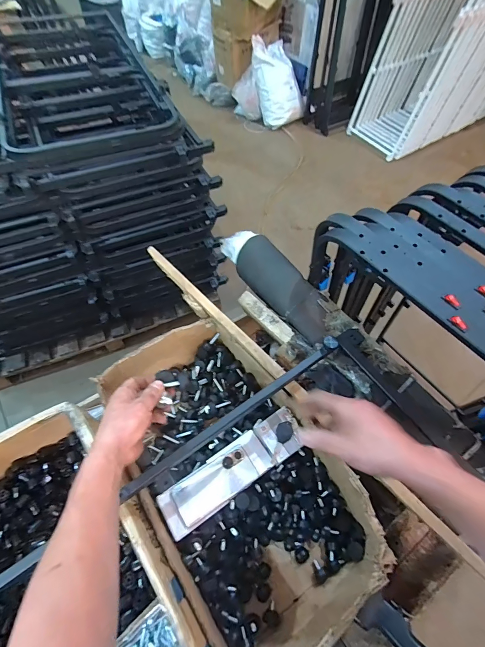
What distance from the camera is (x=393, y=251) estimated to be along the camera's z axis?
56.5 cm

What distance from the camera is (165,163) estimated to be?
1042 mm

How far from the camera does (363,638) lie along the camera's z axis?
1.978 feet

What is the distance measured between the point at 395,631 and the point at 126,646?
0.460 meters

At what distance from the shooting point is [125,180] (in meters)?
1.035

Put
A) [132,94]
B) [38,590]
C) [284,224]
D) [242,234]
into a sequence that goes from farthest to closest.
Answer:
[284,224]
[132,94]
[242,234]
[38,590]

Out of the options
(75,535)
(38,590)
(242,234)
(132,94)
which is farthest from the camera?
(132,94)

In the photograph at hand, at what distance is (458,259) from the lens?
1.846ft

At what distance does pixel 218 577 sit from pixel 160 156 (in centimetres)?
109.3

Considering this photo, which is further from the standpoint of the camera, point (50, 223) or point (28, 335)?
point (28, 335)

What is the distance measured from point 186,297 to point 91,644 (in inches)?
23.27

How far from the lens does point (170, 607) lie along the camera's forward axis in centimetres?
45.6

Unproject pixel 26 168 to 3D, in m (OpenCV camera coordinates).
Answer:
(-0.604, -0.435, 0.913)

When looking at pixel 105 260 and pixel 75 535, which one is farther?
pixel 105 260

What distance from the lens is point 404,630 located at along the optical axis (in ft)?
1.871

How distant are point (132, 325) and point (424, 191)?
1243 millimetres

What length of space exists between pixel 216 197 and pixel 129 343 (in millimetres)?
1186

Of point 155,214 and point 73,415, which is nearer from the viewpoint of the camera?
point 73,415

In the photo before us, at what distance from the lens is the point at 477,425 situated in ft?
2.084

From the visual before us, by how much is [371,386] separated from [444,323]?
180mm

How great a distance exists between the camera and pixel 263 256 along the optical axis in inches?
31.74

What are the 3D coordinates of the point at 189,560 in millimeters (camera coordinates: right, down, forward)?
(-95, 428, 588)

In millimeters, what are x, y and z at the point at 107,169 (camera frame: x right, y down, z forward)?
(-413, -470, 996)
